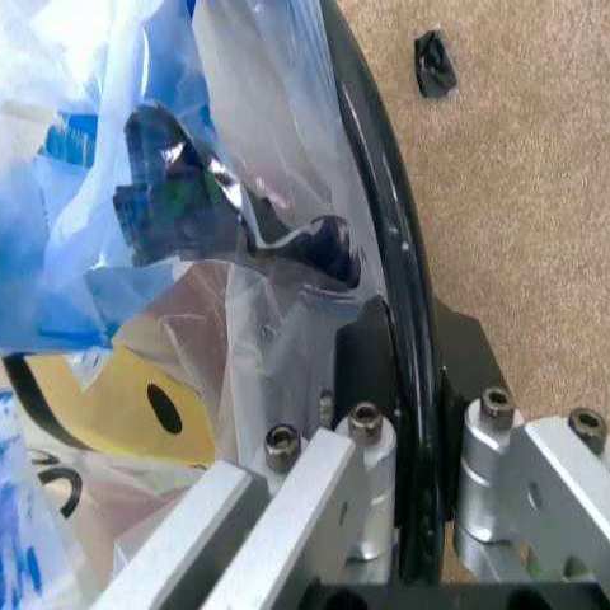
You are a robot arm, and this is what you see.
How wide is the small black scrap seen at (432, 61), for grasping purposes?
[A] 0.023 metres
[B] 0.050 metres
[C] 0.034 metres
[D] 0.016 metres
[C]
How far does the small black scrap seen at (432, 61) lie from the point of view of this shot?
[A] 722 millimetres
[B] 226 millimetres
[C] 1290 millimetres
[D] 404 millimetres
[D]
